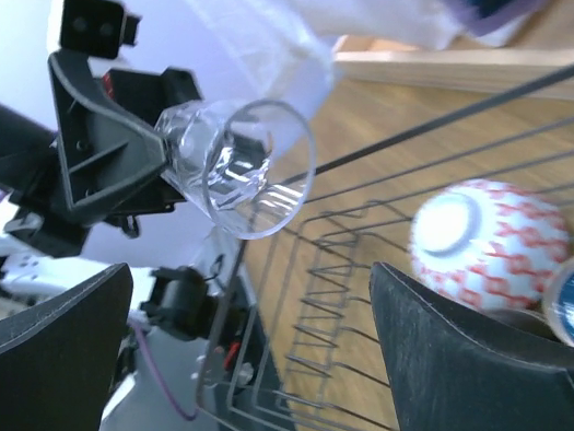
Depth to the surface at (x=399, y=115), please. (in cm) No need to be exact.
57
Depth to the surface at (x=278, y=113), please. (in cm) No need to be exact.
19
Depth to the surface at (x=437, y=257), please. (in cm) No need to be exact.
33
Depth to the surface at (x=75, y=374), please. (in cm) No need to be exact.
10
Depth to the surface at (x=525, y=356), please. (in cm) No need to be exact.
7
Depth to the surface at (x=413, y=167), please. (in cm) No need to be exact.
50
